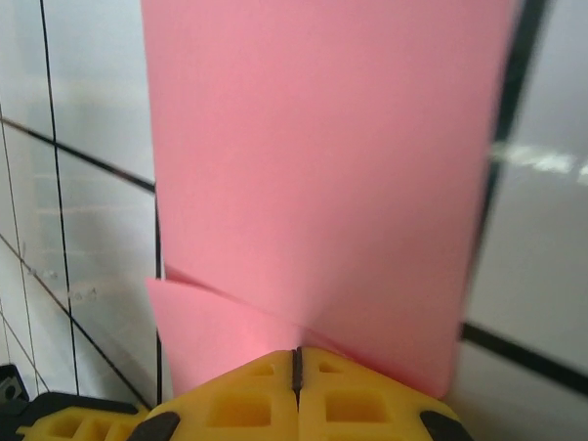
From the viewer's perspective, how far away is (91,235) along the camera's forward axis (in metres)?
0.179

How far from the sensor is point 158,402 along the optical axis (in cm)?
15.9

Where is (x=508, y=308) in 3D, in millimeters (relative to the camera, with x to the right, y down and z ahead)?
(35, 14, 62)

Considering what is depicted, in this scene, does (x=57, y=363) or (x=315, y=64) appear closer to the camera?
(x=315, y=64)

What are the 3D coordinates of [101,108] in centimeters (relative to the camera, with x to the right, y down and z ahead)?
(-7.5, -4.4, 14.9)

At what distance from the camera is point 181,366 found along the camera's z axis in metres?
0.139

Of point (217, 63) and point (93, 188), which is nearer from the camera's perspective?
point (217, 63)

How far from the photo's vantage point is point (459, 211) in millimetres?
65

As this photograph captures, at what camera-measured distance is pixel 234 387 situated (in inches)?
2.78

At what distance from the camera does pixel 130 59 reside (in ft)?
0.422

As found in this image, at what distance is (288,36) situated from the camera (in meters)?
0.083

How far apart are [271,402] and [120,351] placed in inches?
5.43

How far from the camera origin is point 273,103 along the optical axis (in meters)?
0.089

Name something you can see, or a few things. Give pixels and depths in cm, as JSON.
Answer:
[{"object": "paper", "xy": [319, 166], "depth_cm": 8.3}]

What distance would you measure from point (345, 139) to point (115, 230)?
0.389 feet

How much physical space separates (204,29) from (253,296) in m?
0.072

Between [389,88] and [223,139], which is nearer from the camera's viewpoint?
[389,88]

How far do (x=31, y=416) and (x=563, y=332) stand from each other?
169mm
